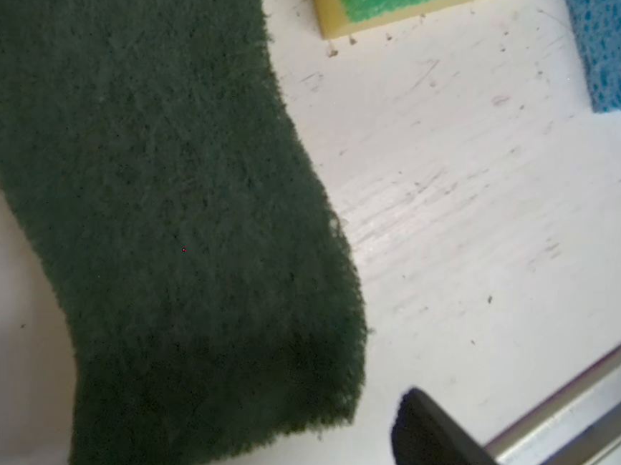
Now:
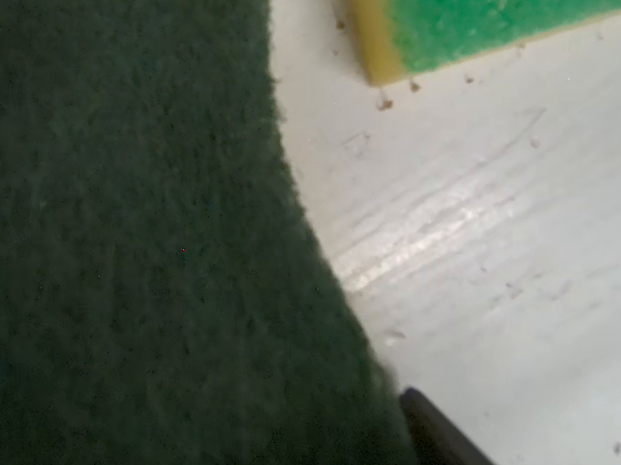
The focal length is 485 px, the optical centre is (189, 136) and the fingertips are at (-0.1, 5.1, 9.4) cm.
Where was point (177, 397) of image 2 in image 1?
[199, 235]
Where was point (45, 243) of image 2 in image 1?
[104, 126]
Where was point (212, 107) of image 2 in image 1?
[224, 33]
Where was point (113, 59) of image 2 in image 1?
out of view
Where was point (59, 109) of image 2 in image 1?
[116, 30]
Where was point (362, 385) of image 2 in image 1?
[324, 226]
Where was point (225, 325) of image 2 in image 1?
[232, 185]
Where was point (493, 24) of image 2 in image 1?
out of view
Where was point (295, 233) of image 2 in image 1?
[280, 120]
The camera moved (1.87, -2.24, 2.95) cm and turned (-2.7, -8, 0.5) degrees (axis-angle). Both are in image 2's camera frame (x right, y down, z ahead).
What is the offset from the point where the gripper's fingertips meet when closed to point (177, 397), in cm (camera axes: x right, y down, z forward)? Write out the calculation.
In image 1: (199, 235)
Lens distortion: small
Corrected for the turn = (199, 235) rotated by (2.7, 8, -0.5) degrees = (268, 212)
Parallax in y = 212 − 397 = -185 px
Pixels from centre = 212 − 136 = 76 px
Depth = (focal length × move down − pixels from centre × move ahead) ÷ parallax = (485 × (-2.24) − 76 × 2.95) ÷ (-185) = (-1086.4 − 224.2) ÷ (-185) = -1310.6 ÷ (-185) = 7.1 cm
Right of the camera ≈ -0.2 cm
Down from the camera ≈ 3.6 cm
Offset = (right, down, depth) − fingertips = (-0.2, 3.6, 7.1) − (-0.1, 5.1, 9.4) = (-0.1, -1.5, -2.3) cm
Between the fingers? no
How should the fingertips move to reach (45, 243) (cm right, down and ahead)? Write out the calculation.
In image 1: (104, 126)
Lens distortion: small
Corrected for the turn = (104, 126) rotated by (2.7, 8, -0.5) degrees = (172, 104)
Parallax in y = 104 − 243 = -139 px
Pixels from centre = 104 − 136 = -32 px
Depth = (focal length × move down − pixels from centre × move ahead) ÷ parallax = (485 × (-2.24) − (-32) × 2.95) ÷ (-139) = (-1086.4 − (-94.4)) ÷ (-139) = -992 ÷ (-139) = 7.1 cm
Right of the camera = (x − centre x) × depth ÷ focal length = (45 − 189) × 7.1 ÷ 485 = -2.1 cm
Down from the camera = (y − centre y) × depth ÷ focal length = (243 − 136) × 7.1 ÷ 485 = 1.6 cm
Offset = (right, down, depth) − fingertips = (-2.1, 1.6, 7.1) − (-0.1, 5.1, 9.4) = (-2.0, -3.5, -2.3) cm
Between the fingers? no
